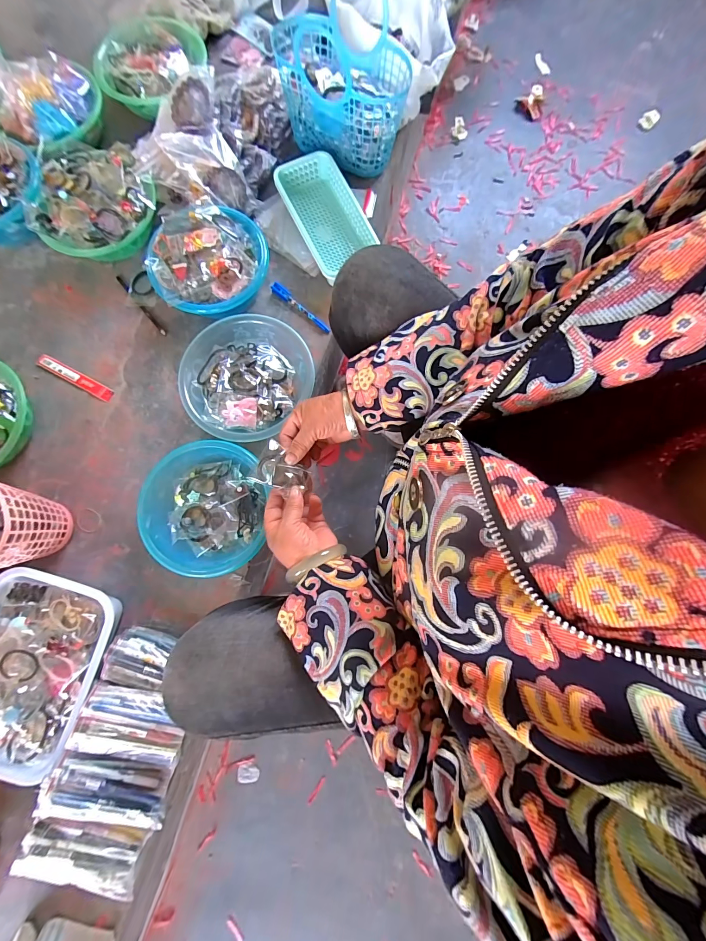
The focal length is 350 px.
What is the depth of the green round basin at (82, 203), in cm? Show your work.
Edges: (24, 206), (156, 206)
Actual size across the view ≈ 27.4 cm
Size in pixels = 156 - 24 = 132 px
Depth = focal length × actual size / size in pixels = 350 × 27.4 / 132 = 72.7 cm
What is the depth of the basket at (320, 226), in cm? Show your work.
Edges: (278, 166), (337, 276)
Actual size across the view ≈ 26.2 cm
Size in pixels = √((337 - 278)² + (276 - 166)²) = 125 px
Depth = focal length × actual size / size in pixels = 350 × 26.2 / 125 = 73.4 cm
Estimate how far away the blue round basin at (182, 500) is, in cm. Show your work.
Edges: (203, 439), (202, 579)
Actual size across the view ≈ 24.7 cm
Size in pixels = √((203 - 202)² + (579 - 439)²) = 140 px
Depth = focal length × actual size / size in pixels = 350 × 24.7 / 140 = 61.8 cm
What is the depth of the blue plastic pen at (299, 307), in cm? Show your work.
Edges: (270, 285), (330, 332)
Actual size across the view ≈ 15.8 cm
Size in pixels = √((330 - 270)² + (332 - 285)²) = 76 px
Depth = focal length × actual size / size in pixels = 350 × 15.8 / 76 = 72.8 cm
